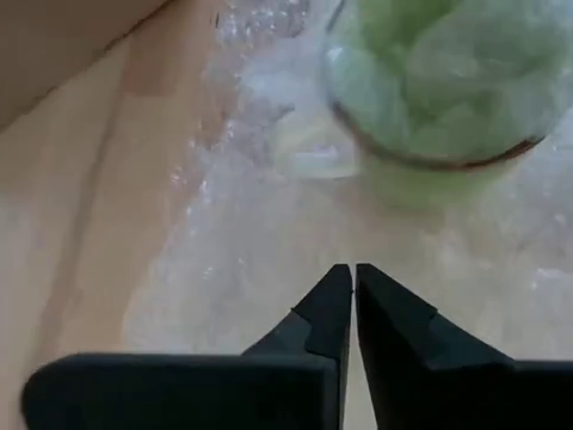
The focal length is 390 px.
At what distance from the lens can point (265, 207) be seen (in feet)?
0.788

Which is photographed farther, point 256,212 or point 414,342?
point 256,212

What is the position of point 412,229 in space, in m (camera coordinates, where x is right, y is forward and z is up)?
(0.072, 0.215, -0.008)

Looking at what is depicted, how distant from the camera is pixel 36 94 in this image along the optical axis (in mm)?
293

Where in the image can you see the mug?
(451, 88)

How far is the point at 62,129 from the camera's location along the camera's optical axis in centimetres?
29.3

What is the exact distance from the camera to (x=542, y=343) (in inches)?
7.30

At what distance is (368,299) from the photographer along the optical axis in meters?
0.086

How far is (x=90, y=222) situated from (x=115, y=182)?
1.24 inches

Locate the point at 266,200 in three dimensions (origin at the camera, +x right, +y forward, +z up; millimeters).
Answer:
(-12, 241, 9)

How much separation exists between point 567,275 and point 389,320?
17.5 cm

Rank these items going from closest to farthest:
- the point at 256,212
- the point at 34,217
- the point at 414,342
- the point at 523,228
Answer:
the point at 414,342 < the point at 523,228 < the point at 256,212 < the point at 34,217

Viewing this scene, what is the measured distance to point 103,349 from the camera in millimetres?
245

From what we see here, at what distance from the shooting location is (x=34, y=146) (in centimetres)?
29.4

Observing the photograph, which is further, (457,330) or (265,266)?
(265,266)

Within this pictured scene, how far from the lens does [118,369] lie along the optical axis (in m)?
0.038

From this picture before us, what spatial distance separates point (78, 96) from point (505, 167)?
297 mm

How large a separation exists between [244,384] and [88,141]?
0.291m
